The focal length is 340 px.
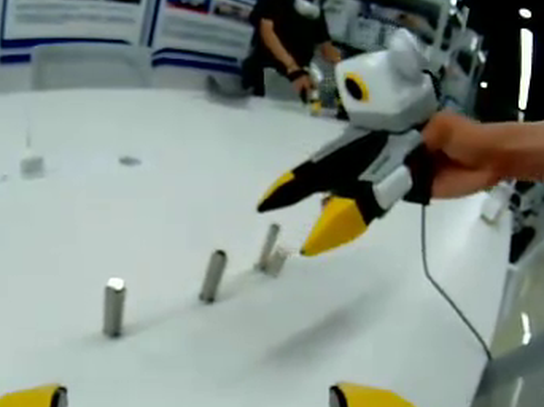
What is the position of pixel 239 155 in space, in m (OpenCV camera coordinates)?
(-0.066, -0.101, 0.696)

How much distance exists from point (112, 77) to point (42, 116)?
42.8 centimetres

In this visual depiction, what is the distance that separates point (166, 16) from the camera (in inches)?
79.52

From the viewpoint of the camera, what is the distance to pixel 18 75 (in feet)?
4.899

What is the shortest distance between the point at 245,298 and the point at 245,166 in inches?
14.18

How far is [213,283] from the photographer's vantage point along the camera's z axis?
0.299 metres

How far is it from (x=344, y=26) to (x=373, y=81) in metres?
2.743

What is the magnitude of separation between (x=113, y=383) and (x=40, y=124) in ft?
1.962

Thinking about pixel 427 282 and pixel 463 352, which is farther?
pixel 427 282

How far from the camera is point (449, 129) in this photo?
0.834 ft

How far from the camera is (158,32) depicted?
204.7cm

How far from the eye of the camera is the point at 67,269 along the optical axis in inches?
10.94

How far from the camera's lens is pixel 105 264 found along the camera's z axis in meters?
0.303

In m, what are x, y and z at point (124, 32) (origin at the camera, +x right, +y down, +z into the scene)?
(-0.896, -1.159, 1.876)

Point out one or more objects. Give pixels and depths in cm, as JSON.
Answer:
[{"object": "person", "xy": [291, 18], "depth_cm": 145.7}]

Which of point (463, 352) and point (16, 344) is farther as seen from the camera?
point (463, 352)

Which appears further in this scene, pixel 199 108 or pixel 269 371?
pixel 199 108

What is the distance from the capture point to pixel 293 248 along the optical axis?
0.442 metres
